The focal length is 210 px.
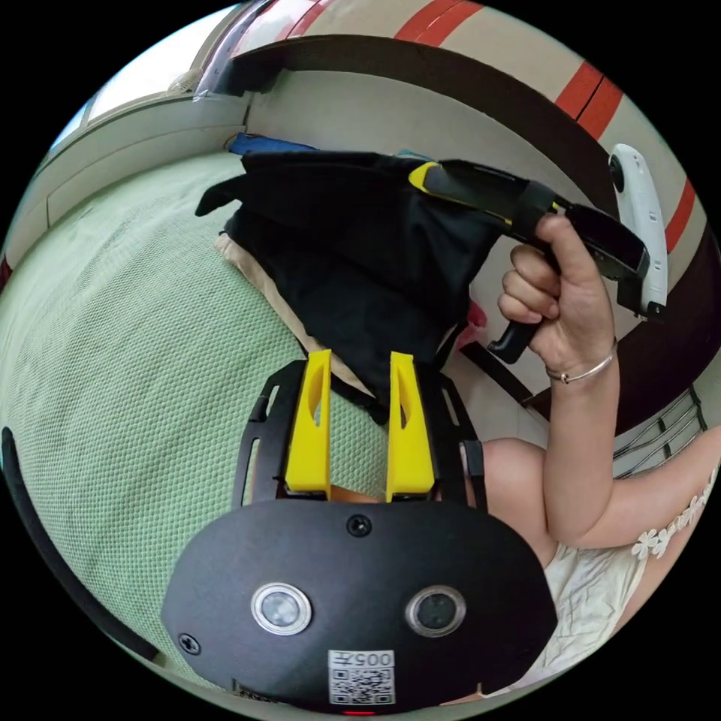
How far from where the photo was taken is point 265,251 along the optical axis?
29.5 cm

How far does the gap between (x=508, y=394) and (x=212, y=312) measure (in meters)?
1.908

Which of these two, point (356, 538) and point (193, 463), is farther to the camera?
point (193, 463)

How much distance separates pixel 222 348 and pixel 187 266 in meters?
0.243

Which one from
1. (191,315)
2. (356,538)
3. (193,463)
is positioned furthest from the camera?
(191,315)

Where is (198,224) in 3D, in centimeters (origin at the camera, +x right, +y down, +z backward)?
(-46.4, -39.7, -39.4)

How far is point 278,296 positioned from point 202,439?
26.4cm

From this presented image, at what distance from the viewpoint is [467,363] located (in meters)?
1.458

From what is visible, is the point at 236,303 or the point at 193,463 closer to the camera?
the point at 193,463

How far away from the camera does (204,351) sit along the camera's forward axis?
293 mm

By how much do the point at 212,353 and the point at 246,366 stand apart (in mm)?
65

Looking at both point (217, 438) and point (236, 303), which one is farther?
point (236, 303)

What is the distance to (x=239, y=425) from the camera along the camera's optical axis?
275 mm

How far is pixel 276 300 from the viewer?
1.145 feet

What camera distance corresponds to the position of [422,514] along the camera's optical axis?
0.163 ft

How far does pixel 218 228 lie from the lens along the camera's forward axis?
41.3cm

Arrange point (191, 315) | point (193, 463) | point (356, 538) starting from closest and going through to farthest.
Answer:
point (356, 538)
point (193, 463)
point (191, 315)

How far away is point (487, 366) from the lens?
4.798 ft

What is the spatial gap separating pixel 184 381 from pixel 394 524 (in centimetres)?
36.4

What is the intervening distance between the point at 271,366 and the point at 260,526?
31.6 cm

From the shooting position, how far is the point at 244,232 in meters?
0.294

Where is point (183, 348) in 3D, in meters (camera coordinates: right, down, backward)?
(-0.306, -0.031, -0.278)

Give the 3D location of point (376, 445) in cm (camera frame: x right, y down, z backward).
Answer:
(1.8, 12.8, -33.2)
